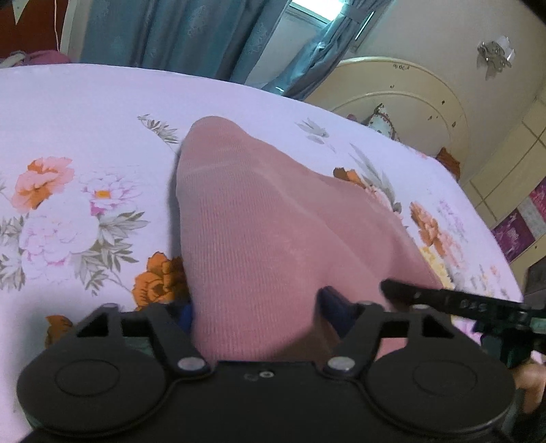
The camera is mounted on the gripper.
> So how far is the point near (x=246, y=222) from the cream headboard near (x=410, y=89)? Give it in metres. Reply in plain English.
Straight-line distance, the point near (x=246, y=222) to the cream headboard near (x=410, y=89): 1.61 meters.
> Which would the camera see as farther away: the cream headboard near (x=410, y=89) or the floral bedsheet near (x=68, y=112)? Reply in plain English.
Of the cream headboard near (x=410, y=89) and the floral bedsheet near (x=68, y=112), the more remote from the camera is the cream headboard.
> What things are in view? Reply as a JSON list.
["pink cloth", "floral bedsheet", "black gripper", "cream headboard", "blue-grey curtains", "hand"]
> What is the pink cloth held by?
the black gripper
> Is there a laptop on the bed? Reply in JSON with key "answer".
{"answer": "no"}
> Verify: point (x=182, y=108) has smaller depth from the camera than the point near (x=246, y=222). Write 1 for yes and 0 for no.
0
